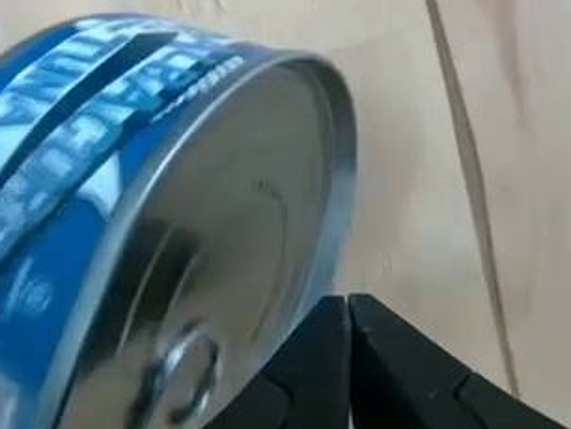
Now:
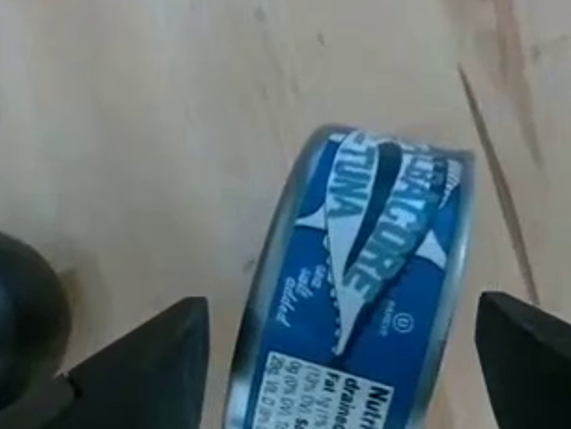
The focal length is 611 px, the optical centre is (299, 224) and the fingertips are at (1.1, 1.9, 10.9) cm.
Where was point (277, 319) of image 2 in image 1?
out of view
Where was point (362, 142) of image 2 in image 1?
[119, 30]
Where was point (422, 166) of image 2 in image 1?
[176, 63]
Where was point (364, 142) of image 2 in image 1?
[122, 30]
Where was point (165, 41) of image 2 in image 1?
out of view
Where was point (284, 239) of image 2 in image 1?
out of view
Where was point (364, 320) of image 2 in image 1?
out of view
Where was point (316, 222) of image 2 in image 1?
out of view
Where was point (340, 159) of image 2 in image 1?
[60, 49]
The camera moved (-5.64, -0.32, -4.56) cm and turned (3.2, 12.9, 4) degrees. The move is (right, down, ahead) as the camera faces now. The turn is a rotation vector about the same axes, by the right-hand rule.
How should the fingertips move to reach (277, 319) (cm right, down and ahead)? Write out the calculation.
Match in image 1: out of view, so can't triangulate
Depth by eye ~ 10.2 cm
Right of the camera = (x - centre x) * depth / focal length = (277 - 299) * 10.2 / 611 = -0.4 cm
Down from the camera = (y - centre y) * depth / focal length = (319 - 224) * 10.2 / 611 = 1.6 cm
From the fingertips = (right, down, depth) - fingertips = (-0.4, 1.6, 10.2) - (1.1, 1.9, 10.9) = (-1.5, -0.3, -0.7) cm
Between the fingers? yes
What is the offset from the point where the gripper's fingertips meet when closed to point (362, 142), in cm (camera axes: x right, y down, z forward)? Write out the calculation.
Match in image 1: (119, 30)
Lens distortion: small
With the camera's turn undone = (119, 30) rotated by (-3.2, -12.9, -4) degrees = (-53, 69)
Disparity in x = -53 - 362 = -415 px
Pixels from centre = -53 - 299 = -352 px
Depth = (focal length * move right - pixels from centre * move ahead) / disparity = (611 * (-5.64) - (-352) * (-4.56)) / (-415) = (-3446.04 - 1605.12) / (-415) = -5051.16 / (-415) = 12.2 cm
Right of the camera = (x - centre x) * depth / focal length = (362 - 299) * 12.2 / 611 = 1.3 cm
Down from the camera = (y - centre y) * depth / focal length = (142 - 224) * 12.2 / 611 = -1.6 cm
From the fingertips = (right, down, depth) - fingertips = (1.3, -1.6, 12.2) - (1.1, 1.9, 10.9) = (0.2, -3.5, 1.3) cm
Between the fingers? no
